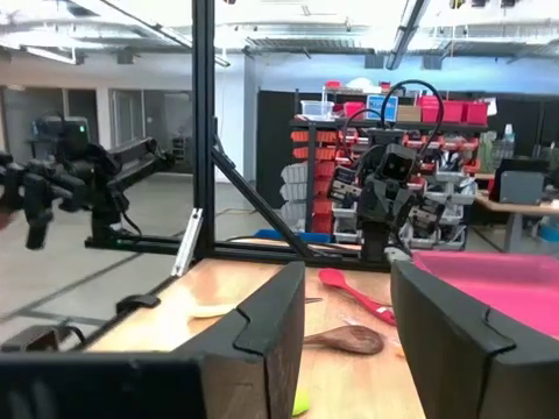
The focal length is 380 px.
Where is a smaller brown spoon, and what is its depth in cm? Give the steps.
Pixel: (353, 339)
Opposite edges: (319, 333), (383, 343)
Apparent size = √((383 − 319)² + (343 − 333)²) = 65 px
Actual size ≈ 8.4 cm
Distance = focal length × actual size ÷ apparent size = 380 × 8.4 ÷ 65 = 49.1 cm
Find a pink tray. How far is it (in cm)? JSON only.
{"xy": [550, 302], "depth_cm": 50.6}
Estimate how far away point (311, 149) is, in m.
2.72
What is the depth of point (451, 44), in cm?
451.6
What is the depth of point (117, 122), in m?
4.91
